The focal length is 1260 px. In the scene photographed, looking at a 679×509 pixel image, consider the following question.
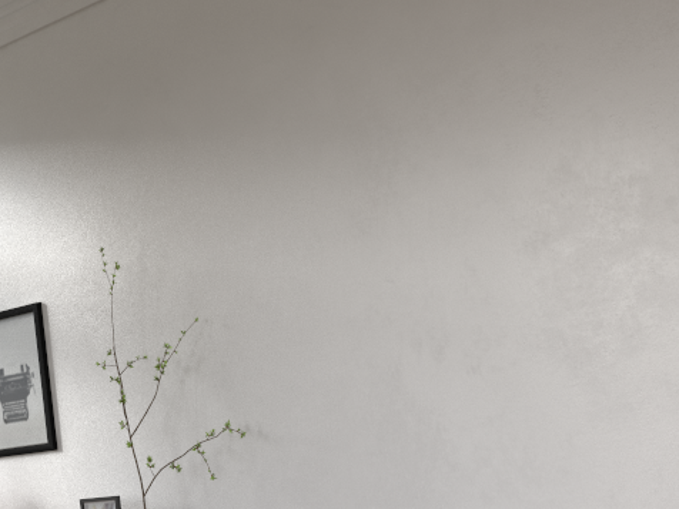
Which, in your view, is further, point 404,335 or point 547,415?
point 404,335

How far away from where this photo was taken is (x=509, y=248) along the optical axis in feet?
16.8

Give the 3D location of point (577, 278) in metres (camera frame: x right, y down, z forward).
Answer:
(0.92, 0.10, 4.95)

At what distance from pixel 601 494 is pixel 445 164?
1486 millimetres

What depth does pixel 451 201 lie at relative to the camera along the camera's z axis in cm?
531

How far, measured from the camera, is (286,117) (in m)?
5.85

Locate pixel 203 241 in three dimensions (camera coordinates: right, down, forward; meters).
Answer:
(-0.66, -0.06, 6.14)

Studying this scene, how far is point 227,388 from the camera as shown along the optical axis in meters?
6.02

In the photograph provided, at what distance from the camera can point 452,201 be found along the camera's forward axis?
5.30 meters

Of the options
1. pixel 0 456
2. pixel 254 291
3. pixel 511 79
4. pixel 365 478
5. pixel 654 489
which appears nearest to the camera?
pixel 654 489

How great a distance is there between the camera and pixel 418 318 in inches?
212

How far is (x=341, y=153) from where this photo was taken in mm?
5655

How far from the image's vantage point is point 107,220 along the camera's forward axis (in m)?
6.55

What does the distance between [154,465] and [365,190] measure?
6.07 ft

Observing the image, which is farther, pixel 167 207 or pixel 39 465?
pixel 39 465

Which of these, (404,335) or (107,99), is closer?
(404,335)

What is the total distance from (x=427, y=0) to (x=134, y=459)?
2713 mm

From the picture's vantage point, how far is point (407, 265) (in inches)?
214

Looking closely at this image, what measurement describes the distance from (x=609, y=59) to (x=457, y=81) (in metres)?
0.67

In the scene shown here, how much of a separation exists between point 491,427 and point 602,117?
129 centimetres

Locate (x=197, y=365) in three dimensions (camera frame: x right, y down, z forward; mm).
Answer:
(-694, 543, 6140)

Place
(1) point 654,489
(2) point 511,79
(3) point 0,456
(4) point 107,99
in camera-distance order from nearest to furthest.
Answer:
(1) point 654,489 → (2) point 511,79 → (4) point 107,99 → (3) point 0,456

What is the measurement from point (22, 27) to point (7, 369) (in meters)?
1.89
